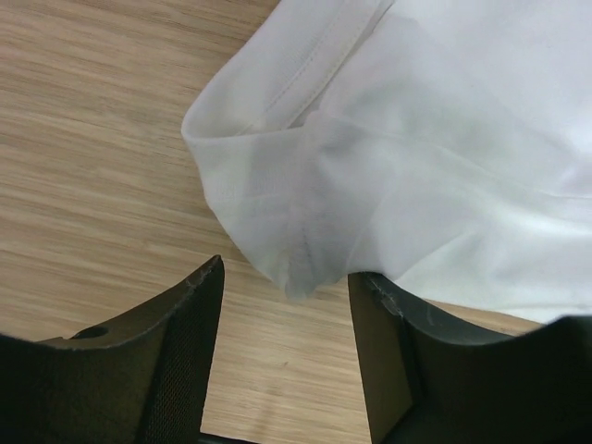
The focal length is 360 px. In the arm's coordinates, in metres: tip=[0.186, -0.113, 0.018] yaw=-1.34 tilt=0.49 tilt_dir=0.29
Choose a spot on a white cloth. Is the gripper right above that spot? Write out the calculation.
White cloth: at (408, 142)
Spot straight below the gripper: (288, 268)
Offset right in the picture ≈ 0.043 m
Offset up in the picture ≈ 0.051 m
Picture right, in the arm's axes = (cos(yaw), sin(yaw)) = (cos(-1.34), sin(-1.34)) = (0.229, -0.973)
Picture up, in the arm's axes = (-sin(yaw), cos(yaw)) = (0.973, 0.229)
Move = offset right × picture right + offset up × picture up = 0.043 × (0.229, -0.973) + 0.051 × (0.973, 0.229) = (0.059, -0.030) m
Target = tip + move = (0.186, -0.113) + (0.059, -0.030) = (0.245, -0.143) m
Length of the move = √(0.059² + (-0.030)²) = 0.066 m
Lined up (within 0.02 m)? 0.066 ≥ 0.02, so no
